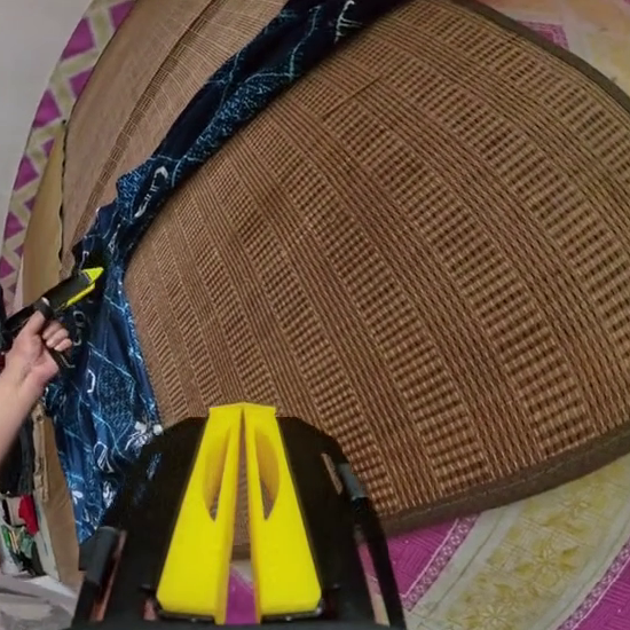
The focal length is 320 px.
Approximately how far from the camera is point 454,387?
186 millimetres

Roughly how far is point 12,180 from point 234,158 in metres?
1.81

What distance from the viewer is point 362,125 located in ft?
0.81

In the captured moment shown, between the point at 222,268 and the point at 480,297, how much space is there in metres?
0.23

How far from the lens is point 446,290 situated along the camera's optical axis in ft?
0.65

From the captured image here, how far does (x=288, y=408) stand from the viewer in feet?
0.81

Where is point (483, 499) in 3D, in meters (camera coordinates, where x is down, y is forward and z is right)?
(0.100, 0.162, 0.107)

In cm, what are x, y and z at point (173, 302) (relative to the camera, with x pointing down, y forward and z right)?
(-1.9, 35.1, -15.8)

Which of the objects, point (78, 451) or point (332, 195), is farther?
point (78, 451)

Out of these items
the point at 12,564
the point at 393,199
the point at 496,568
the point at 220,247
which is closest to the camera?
the point at 496,568

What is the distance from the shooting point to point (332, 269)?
0.24 m

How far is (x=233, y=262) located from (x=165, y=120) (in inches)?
13.06

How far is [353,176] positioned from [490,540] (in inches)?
10.29

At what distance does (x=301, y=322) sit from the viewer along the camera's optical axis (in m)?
0.25

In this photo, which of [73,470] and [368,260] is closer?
[368,260]

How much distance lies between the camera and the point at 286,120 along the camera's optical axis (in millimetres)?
289

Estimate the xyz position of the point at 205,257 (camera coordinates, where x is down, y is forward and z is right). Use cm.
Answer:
(-6.3, 32.9, -11.0)

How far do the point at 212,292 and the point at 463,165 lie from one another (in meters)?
0.24

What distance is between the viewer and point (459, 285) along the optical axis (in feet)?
0.64

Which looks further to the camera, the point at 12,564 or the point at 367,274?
the point at 12,564

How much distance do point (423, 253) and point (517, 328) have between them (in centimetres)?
7.2

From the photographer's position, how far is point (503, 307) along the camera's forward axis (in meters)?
0.18

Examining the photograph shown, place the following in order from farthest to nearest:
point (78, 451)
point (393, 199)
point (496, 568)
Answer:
point (78, 451), point (393, 199), point (496, 568)
